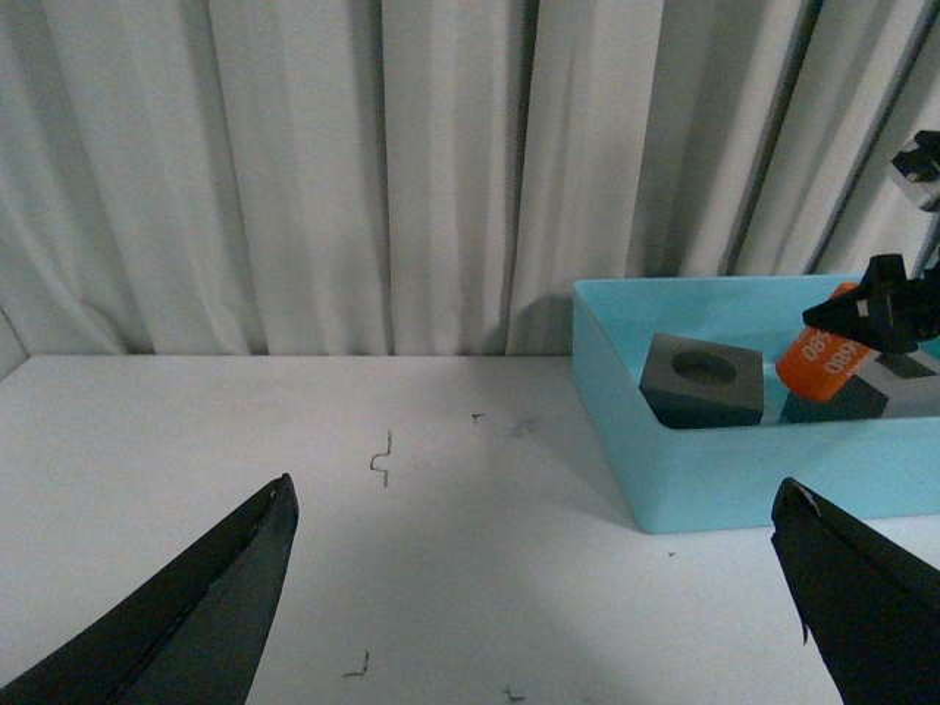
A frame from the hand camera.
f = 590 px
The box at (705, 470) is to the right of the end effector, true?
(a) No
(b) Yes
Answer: b
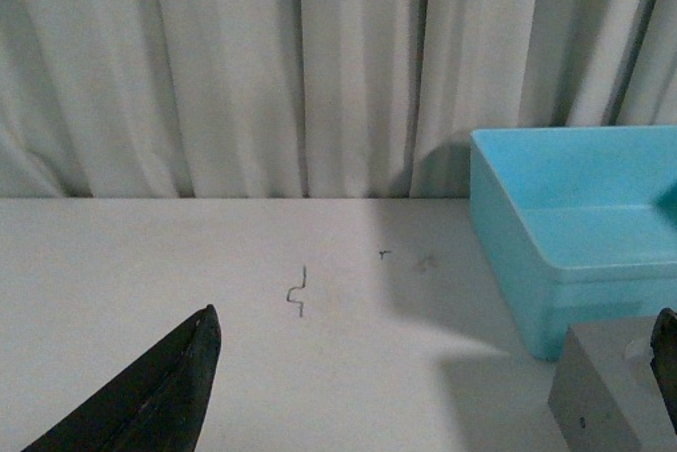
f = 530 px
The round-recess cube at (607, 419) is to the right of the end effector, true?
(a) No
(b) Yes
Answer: b
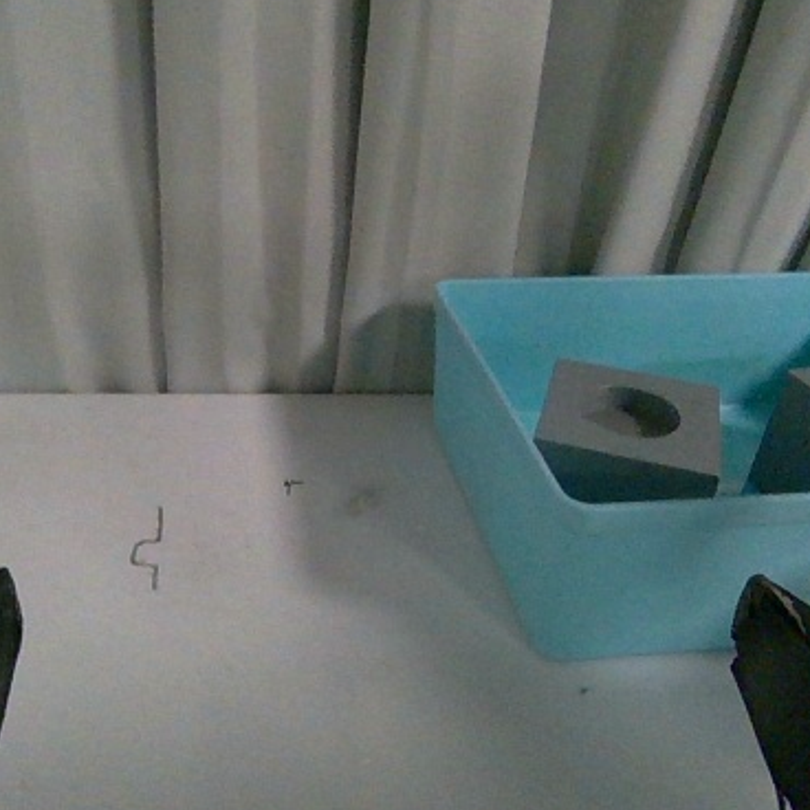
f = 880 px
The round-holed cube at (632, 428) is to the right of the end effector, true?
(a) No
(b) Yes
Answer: b
